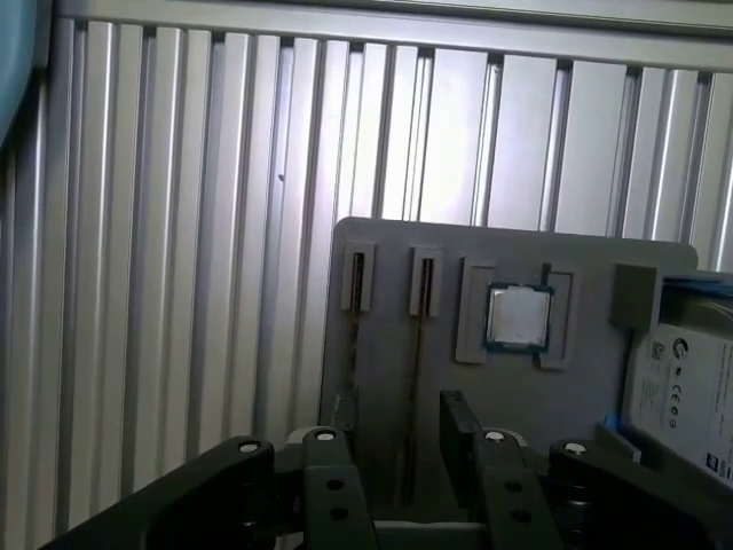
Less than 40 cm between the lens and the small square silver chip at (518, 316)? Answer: Yep
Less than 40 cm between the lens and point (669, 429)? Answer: Yep
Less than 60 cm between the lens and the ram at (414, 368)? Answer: Yep
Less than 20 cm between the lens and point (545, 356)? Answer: Nope
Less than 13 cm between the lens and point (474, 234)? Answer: Nope
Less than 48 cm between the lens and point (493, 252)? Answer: Yep
